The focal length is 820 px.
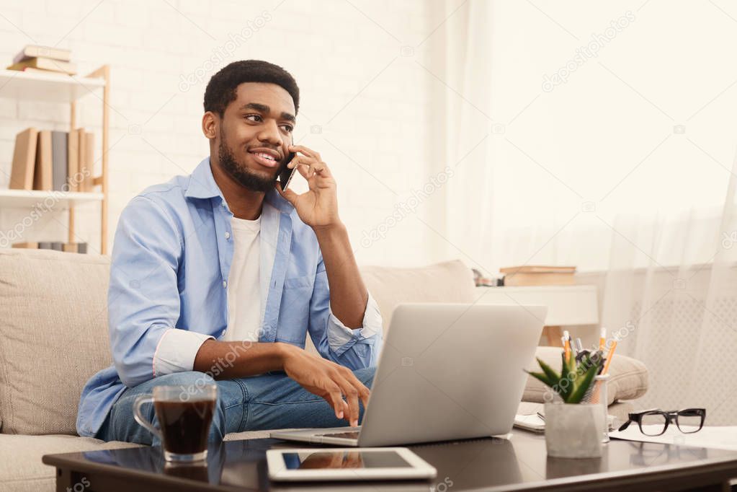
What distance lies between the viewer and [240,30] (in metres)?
3.73

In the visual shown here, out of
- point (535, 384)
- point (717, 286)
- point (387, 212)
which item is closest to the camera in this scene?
point (535, 384)

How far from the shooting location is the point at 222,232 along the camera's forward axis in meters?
1.75

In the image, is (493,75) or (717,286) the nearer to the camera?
(717,286)

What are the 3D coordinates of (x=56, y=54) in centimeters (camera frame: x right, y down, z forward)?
(-117, -72, 309)

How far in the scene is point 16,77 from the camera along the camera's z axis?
3002 millimetres

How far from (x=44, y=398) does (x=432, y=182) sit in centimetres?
284

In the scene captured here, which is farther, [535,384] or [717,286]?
[717,286]

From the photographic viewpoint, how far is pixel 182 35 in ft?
11.7

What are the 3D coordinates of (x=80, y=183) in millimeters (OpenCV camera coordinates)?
(-1106, -239, 3158)

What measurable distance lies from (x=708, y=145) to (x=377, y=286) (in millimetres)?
1379

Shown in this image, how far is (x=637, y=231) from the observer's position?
3.09 meters

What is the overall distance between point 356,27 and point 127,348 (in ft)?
9.51

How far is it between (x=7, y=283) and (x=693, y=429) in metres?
1.39

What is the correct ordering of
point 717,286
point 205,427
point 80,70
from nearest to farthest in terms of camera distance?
point 205,427 → point 717,286 → point 80,70

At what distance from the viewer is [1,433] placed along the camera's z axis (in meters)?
1.66

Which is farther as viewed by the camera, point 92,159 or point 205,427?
point 92,159

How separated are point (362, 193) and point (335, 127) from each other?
345 millimetres

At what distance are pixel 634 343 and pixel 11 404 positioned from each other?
2.25m

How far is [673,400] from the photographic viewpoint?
2947 millimetres

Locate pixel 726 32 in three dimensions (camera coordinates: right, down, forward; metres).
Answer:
(1.22, -0.73, 2.81)

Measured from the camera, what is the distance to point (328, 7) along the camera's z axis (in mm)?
3975

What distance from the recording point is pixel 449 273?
2389mm
